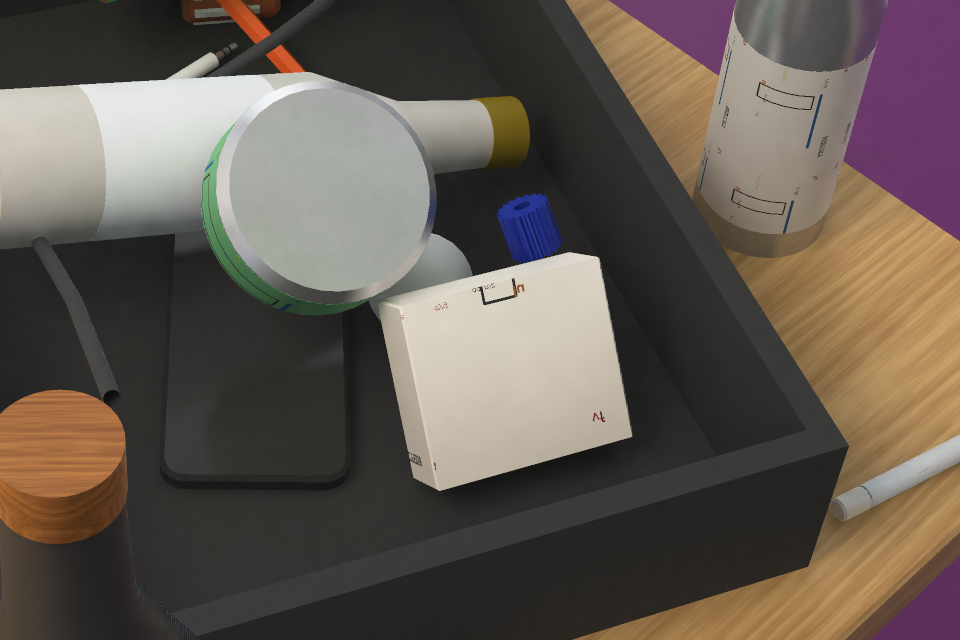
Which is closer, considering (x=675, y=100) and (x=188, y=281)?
(x=188, y=281)

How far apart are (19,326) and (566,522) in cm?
25.9

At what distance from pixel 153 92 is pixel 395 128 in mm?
95

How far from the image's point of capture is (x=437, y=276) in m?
0.889

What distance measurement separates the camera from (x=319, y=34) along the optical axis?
3.391ft

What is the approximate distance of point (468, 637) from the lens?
80.1 cm

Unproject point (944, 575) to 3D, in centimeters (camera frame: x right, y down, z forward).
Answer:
(41.5, 22.8, 201.8)

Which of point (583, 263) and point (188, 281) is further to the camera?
point (188, 281)

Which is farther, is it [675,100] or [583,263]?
[675,100]

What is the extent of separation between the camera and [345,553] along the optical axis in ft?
2.773

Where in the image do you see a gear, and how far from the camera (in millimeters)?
(529,228), 875 millimeters

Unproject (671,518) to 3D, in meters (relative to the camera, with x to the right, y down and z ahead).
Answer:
(0.067, 0.070, 0.795)

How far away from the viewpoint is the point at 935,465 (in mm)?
890

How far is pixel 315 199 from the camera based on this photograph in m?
0.836

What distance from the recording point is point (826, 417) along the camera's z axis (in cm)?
81.5

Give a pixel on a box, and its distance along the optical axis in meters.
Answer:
[505,369], 0.848 meters

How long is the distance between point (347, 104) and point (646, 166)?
126 mm

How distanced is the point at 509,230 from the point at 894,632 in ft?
3.903

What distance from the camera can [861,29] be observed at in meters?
0.878
